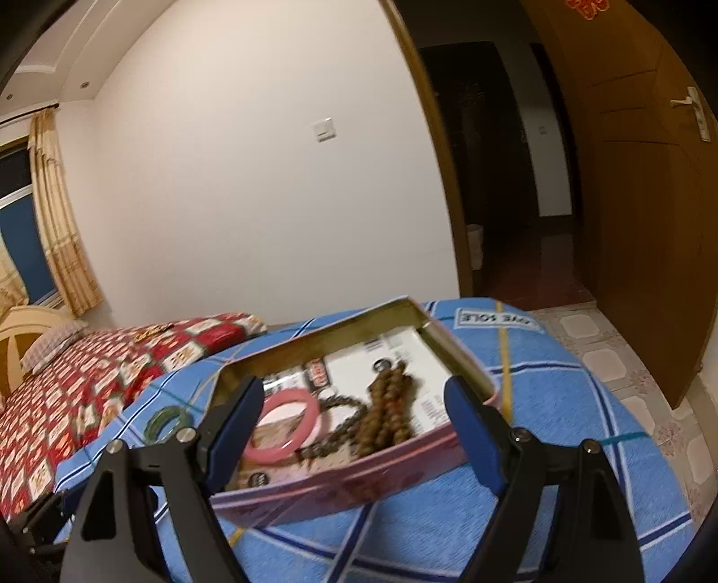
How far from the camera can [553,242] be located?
193.5 cm

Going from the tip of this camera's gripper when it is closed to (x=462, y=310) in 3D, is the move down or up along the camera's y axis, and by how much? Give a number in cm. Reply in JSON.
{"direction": "up", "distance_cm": 3.2}

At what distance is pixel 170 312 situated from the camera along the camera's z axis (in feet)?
6.01

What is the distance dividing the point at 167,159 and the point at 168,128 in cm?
20.6

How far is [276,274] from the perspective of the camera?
1.43m

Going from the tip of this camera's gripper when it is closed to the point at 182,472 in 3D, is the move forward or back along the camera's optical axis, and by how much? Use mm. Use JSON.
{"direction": "back", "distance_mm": 76}

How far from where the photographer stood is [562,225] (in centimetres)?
215.4

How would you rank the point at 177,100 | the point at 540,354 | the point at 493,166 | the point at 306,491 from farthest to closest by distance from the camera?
the point at 493,166, the point at 177,100, the point at 540,354, the point at 306,491

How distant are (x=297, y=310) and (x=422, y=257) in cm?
73.4

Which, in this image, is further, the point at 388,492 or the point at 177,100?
the point at 177,100

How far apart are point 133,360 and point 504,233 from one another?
287.1cm

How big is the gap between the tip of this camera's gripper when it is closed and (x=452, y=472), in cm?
9.0

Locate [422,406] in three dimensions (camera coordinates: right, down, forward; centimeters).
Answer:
(5.2, 7.4, 18.9)

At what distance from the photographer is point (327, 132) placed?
1.03m

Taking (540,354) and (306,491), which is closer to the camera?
(306,491)

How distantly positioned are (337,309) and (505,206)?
6.692 feet

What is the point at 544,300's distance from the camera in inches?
49.50

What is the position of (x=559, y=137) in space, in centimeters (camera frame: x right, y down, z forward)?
(205.0, -166.9, 172.3)

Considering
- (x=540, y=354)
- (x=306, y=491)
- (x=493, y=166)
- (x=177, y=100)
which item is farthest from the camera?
(x=493, y=166)

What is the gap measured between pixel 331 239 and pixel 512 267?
4.351ft

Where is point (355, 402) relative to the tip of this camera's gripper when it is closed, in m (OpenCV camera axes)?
(0.002, 0.041, 0.086)

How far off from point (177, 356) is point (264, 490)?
0.41 metres

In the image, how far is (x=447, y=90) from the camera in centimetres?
186.2

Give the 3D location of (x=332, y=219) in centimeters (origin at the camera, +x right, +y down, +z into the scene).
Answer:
(-8.6, -40.1, 122.0)

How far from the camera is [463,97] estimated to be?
185.7 cm

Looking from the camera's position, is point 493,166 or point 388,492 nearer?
point 388,492

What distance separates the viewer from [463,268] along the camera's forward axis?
118.9cm
